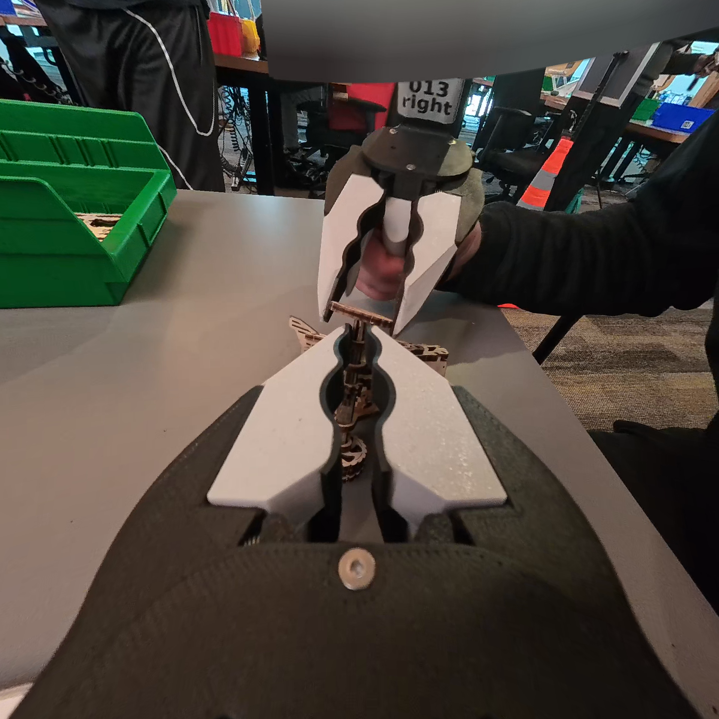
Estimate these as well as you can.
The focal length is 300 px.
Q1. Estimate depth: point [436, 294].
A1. 33.1 centimetres.

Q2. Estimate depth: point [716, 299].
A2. 21.8 centimetres.

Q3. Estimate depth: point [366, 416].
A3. 19.7 centimetres.

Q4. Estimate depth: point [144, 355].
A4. 22.8 centimetres.

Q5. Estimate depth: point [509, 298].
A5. 30.3 centimetres.

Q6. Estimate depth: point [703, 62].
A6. 177.3 centimetres.

